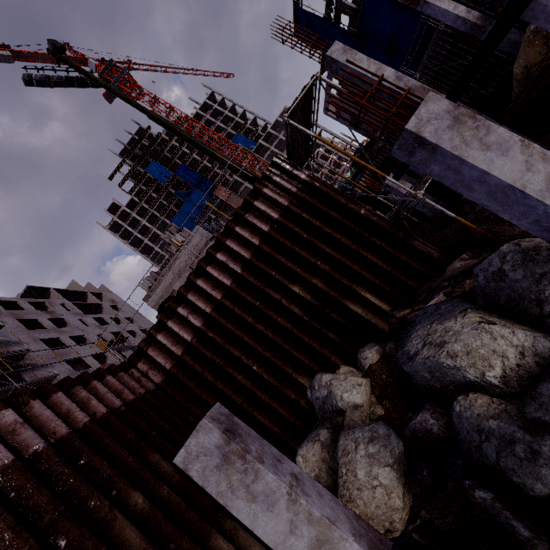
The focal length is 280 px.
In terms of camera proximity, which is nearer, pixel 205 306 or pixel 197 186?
pixel 205 306

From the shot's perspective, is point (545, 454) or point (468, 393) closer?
point (545, 454)

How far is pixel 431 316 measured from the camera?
5.41 m

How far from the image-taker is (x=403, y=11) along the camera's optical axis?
2417 cm

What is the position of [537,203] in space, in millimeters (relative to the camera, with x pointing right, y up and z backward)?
(3164, 865, -3314)

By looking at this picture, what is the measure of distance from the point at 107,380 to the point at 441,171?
8308mm

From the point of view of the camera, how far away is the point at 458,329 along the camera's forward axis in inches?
165

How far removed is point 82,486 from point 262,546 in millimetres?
3561

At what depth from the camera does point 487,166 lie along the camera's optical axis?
337 cm

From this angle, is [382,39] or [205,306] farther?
[382,39]

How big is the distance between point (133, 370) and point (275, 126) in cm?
8213

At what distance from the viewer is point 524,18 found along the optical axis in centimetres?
948

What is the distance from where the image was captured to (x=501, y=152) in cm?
338

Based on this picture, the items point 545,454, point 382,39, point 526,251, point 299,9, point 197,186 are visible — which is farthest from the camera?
point 197,186

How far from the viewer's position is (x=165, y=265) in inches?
3093

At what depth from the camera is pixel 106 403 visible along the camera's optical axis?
6.29 m

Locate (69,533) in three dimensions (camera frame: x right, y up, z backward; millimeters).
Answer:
(-2741, -3439, -3662)

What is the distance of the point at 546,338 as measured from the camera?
3641 millimetres

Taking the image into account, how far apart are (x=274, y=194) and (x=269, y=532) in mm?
7623

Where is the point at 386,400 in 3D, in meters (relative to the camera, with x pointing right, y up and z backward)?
(2.20, -2.49, -5.45)

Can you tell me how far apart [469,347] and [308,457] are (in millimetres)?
3486

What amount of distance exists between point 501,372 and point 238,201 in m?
69.8

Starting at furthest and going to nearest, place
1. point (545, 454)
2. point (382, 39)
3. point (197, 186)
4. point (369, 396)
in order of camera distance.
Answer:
1. point (197, 186)
2. point (382, 39)
3. point (369, 396)
4. point (545, 454)
